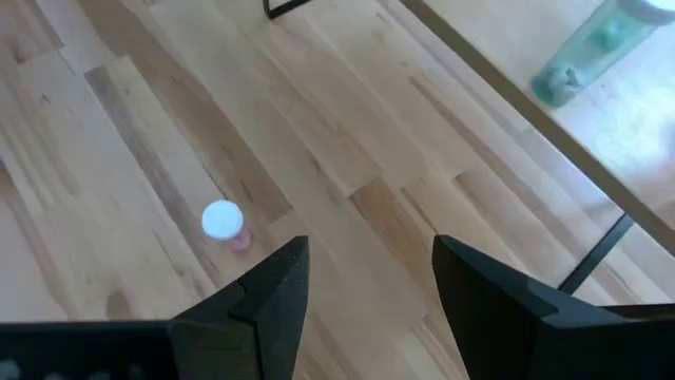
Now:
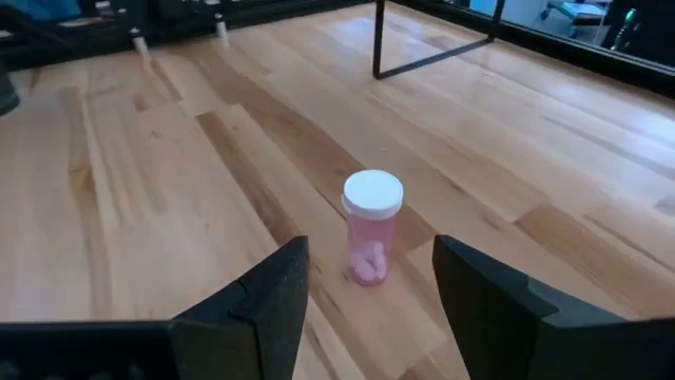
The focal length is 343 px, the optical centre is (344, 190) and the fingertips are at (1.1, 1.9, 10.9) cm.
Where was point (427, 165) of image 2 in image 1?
[297, 138]
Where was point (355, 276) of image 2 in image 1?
[229, 245]
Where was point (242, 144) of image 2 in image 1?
[136, 115]
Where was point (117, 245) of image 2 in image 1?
[48, 229]
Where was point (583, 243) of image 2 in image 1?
[392, 215]
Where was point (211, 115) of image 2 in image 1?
[101, 73]
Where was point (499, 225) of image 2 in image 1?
[338, 200]
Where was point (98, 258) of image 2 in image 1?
[35, 240]
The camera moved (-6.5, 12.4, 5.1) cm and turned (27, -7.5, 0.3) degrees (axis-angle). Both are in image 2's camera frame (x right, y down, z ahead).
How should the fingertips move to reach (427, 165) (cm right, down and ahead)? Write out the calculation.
In image 1: (297, 138)
Lens distortion: small
Without the rotation = (297, 138) rotated by (-27, 7.5, -0.3) degrees = (342, 304)
Shift in y = 304 - 165 = 139 px
Pixels from centre = 304 - 190 = 114 px
Depth = (focal length * move down - pixels from centre * move ahead) / shift = (343 * 12.4 - 114 * 5.1) / 139 = (4253.2 - 581.4) / 139 = 3671.8 / 139 = 26.4 cm
Right of the camera = (x - centre x) * depth / focal length = (427 - 344) * 26.4 / 343 = 6.4 cm
Down from the camera = (y - centre y) * depth / focal length = (165 - 190) * 26.4 / 343 = -1.9 cm
Offset = (right, down, depth) - fingertips = (6.4, -1.9, 26.4) - (1.1, 1.9, 10.9) = (5.3, -3.8, 15.5) cm
Between the fingers? no
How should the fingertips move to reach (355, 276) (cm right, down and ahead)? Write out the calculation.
In image 1: (229, 245)
Lens distortion: small
Without the rotation = (229, 245) rotated by (-27, 7.5, -0.3) degrees = (260, 434)
Shift in y = 434 - 276 = 158 px
Pixels from centre = 434 - 190 = 244 px
Depth = (focal length * move down - pixels from centre * move ahead) / shift = (343 * 12.4 - 244 * 5.1) / 158 = (4253.2 - 1244.4) / 158 = 3008.8 / 158 = 19.0 cm
Right of the camera = (x - centre x) * depth / focal length = (355 - 344) * 19.0 / 343 = 0.6 cm
Down from the camera = (y - centre y) * depth / focal length = (276 - 190) * 19.0 / 343 = 4.8 cm
Offset = (right, down, depth) - fingertips = (0.6, 4.8, 19.0) - (1.1, 1.9, 10.9) = (-0.5, 2.9, 8.1) cm
Between the fingers? no
